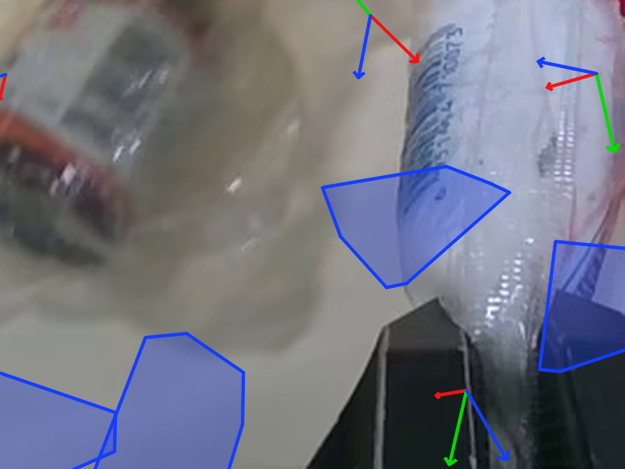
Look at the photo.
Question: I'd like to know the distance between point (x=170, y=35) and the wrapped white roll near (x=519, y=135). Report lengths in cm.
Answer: 7

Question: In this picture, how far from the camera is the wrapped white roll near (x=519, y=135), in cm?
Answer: 10

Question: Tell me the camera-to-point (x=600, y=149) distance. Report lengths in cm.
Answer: 10

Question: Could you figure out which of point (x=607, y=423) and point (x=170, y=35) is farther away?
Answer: point (x=170, y=35)

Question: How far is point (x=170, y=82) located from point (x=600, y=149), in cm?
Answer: 7

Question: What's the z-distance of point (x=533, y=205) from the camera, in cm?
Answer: 9

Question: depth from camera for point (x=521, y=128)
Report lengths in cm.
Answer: 10

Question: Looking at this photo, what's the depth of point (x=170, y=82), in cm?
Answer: 15

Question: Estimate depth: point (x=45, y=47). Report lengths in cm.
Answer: 14

